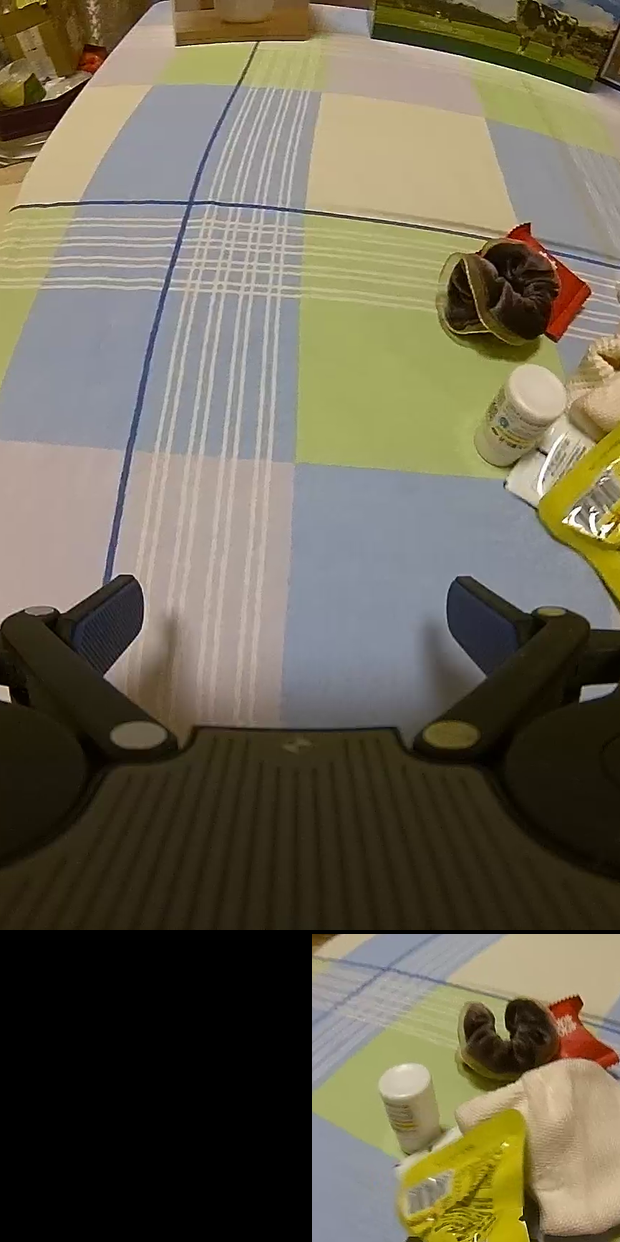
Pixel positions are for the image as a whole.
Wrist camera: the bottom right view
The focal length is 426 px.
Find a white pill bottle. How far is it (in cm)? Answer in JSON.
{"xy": [411, 1107], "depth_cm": 20.3}
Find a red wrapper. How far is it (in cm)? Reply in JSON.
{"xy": [578, 1033], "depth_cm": 25.4}
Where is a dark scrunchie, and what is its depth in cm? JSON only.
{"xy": [499, 1043], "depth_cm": 24.5}
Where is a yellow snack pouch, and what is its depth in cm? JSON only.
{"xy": [467, 1208], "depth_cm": 14.1}
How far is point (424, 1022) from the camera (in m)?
0.32
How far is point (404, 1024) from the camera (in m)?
0.32
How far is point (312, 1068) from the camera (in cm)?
29.9
